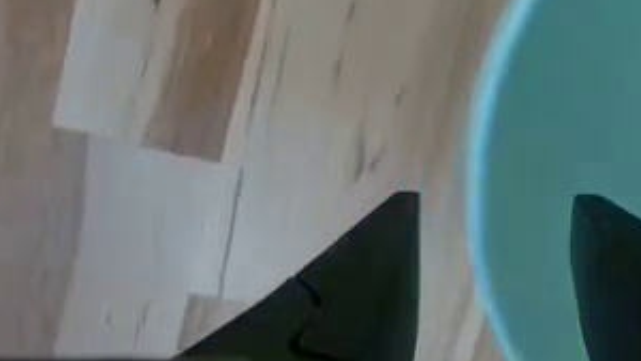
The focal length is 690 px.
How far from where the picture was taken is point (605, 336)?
8.8cm

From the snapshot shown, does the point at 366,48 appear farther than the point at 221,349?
Yes

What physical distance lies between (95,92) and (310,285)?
0.14 meters

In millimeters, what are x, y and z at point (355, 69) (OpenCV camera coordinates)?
(10, -31, 194)

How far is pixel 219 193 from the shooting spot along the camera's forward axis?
0.20 meters

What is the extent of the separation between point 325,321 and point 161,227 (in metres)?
0.15

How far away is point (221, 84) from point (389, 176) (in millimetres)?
54

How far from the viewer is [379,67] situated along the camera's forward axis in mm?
194

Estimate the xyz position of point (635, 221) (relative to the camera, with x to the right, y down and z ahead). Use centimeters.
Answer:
(4.3, 0.6, 8.9)

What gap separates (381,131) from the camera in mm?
200

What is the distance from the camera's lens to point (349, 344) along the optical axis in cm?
6.4

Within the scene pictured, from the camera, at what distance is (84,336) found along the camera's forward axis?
0.715 feet

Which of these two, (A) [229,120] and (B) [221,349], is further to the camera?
(A) [229,120]

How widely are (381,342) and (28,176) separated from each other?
156 mm

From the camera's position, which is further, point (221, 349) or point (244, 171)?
point (244, 171)

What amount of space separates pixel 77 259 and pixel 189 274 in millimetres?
30

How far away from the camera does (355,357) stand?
6.2cm

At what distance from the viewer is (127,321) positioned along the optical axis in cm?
21.7

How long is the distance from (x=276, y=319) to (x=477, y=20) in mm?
143

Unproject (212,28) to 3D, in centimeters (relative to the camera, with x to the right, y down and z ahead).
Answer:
(-2.8, -4.1, 19.0)

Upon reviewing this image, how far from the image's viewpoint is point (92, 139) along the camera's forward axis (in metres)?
0.20
